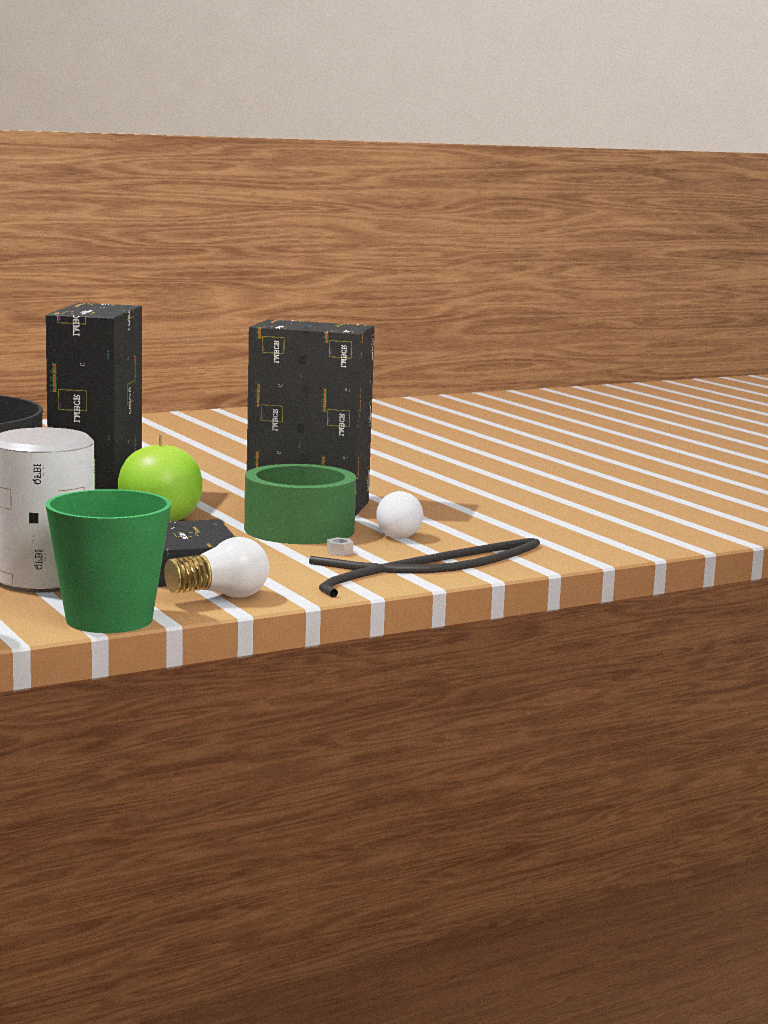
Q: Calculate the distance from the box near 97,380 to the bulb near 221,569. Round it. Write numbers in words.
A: thirty centimetres
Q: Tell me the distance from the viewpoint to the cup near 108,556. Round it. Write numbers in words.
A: one hundred five centimetres
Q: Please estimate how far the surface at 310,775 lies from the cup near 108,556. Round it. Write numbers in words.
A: one hundred eleven centimetres
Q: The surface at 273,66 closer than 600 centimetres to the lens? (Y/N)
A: Y
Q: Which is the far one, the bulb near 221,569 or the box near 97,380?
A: the box
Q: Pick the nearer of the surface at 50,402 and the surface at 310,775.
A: the surface at 50,402
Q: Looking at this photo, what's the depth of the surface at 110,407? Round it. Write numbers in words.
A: one hundred thirty-six centimetres
